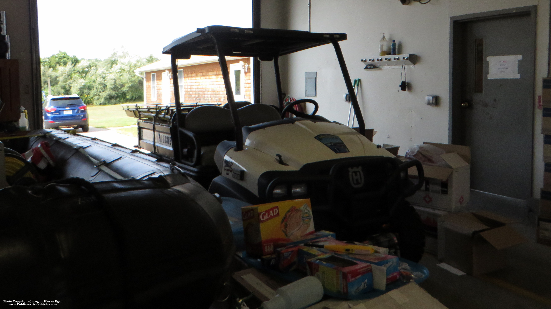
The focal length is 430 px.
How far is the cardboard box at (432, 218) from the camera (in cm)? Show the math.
Edges: (413, 205), (448, 212)
Actual span ~ 29.0 cm
Span in the image = sqrt((448 - 413)**2 + (212 - 205)**2) = 36 px
Depth = focal length * actual span / span in the image = 430 * 29.0 / 36 = 346.4 cm
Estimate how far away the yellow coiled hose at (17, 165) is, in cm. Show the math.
Edges: (5, 174), (33, 175)
Actual span ~ 17.9 cm
Span in the image = sqrt((33 - 5)**2 + (175 - 174)**2) = 28 px
Depth = focal length * actual span / span in the image = 430 * 17.9 / 28 = 274.9 cm
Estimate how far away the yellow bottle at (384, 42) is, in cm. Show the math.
Edges: (384, 32), (384, 55)
Actual span ~ 31.3 cm
Span in the image = 55 - 32 = 23 px
Depth = focal length * actual span / span in the image = 430 * 31.3 / 23 = 585.2 cm
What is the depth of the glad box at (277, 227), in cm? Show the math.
Edges: (244, 233), (313, 222)
Actual span ~ 30.6 cm
Span in the image = sqrt((313 - 244)**2 + (233 - 222)**2) = 70 px
Depth = focal length * actual span / span in the image = 430 * 30.6 / 70 = 188.0 cm
